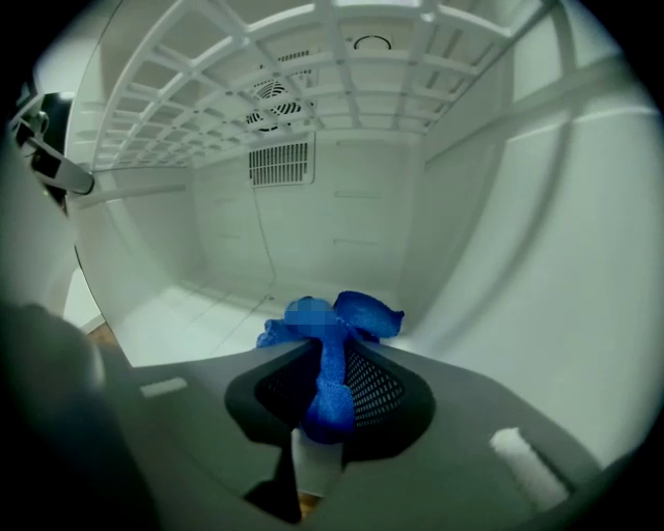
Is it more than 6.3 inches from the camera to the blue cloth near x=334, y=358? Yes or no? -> No.
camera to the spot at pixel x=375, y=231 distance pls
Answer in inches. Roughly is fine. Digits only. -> 7
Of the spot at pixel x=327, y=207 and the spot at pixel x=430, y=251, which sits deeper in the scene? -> spot at pixel x=327, y=207
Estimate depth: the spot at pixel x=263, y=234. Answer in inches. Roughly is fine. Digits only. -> 9
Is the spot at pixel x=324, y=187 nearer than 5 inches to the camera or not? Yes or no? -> No.
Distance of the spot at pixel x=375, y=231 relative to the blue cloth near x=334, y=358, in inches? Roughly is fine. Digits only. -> 6
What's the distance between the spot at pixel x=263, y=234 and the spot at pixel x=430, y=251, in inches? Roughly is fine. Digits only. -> 8
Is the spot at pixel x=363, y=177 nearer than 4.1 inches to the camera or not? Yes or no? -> No.
